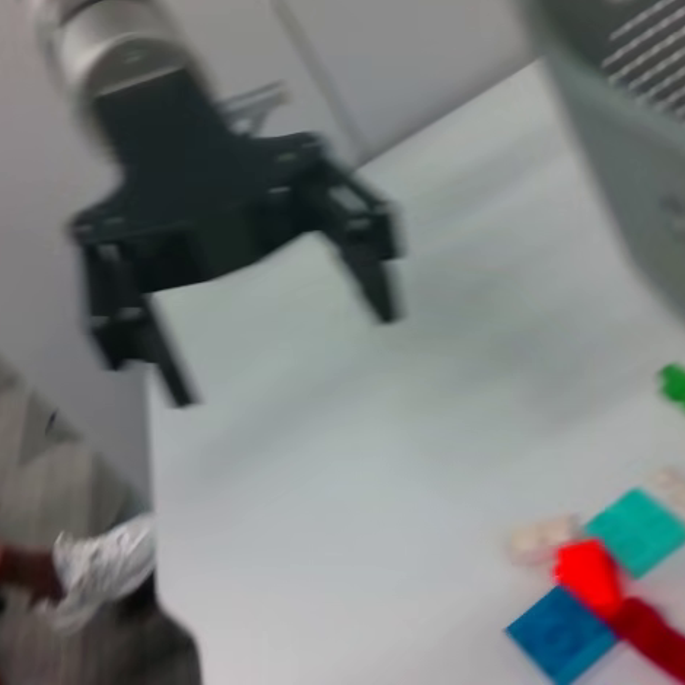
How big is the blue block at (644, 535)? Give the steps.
Real size ≈ 3.1 cm
Edges: (612, 504), (666, 556)
Size in pixels = √((666 − 612)² + (556 − 504)²) = 75 px
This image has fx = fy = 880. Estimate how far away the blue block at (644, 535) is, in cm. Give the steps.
Depth = focal length × real size ÷ size in pixels = 880 × 3.1 ÷ 75 = 36.4 cm
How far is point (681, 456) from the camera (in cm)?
40.0
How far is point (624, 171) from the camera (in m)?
0.36
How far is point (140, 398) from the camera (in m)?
0.87
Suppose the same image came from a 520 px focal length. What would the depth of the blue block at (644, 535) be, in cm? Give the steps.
Depth = focal length × real size ÷ size in pixels = 520 × 3.1 ÷ 75 = 21.5 cm
